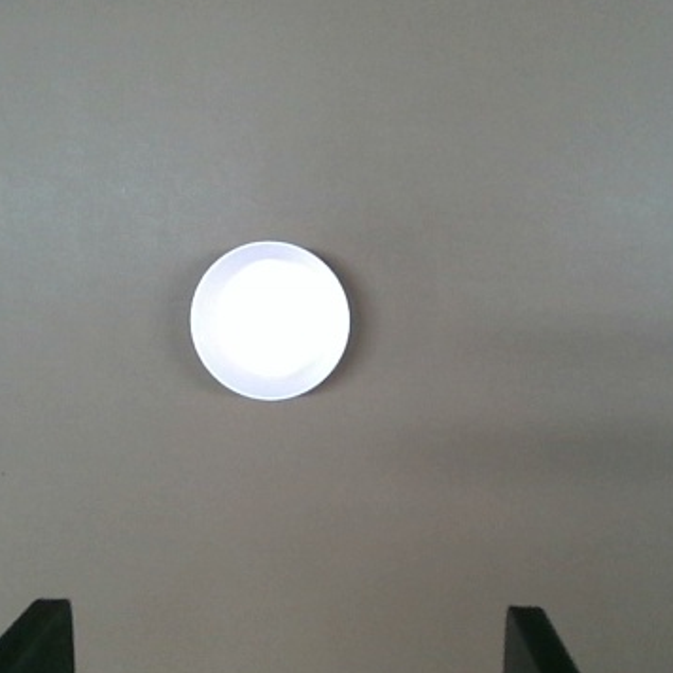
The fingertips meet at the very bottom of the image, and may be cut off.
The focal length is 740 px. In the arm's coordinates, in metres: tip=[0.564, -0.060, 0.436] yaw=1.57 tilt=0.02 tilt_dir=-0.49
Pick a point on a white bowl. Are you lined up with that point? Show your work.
White bowl: pixel (269, 305)
Going straight down, the gripper lands at: (329, 391)
Offset right in the image ≈ -0.046 m
Offset up in the image ≈ 0.070 m
Image right, in the arm's axes = (cos(yaw), sin(yaw)) = (cos(1.57), sin(1.57)) = (0.001, 1.000)
Image up, in the arm's axes = (-sin(yaw), cos(yaw)) = (-1.000, 0.001)
Move = offset right × image right + offset up × image up = -0.046 × (0.001, 1.000) + 0.070 × (-1.000, 0.001) = (-0.070, -0.046) m
New position = tip + move = (0.564, -0.060) + (-0.070, -0.046) = (0.494, -0.106) m
Length of the move = √((-0.070)² + (-0.046)²) = 0.084 m
Lined up (within 0.02 m)? 0.084 ≥ 0.02, so no
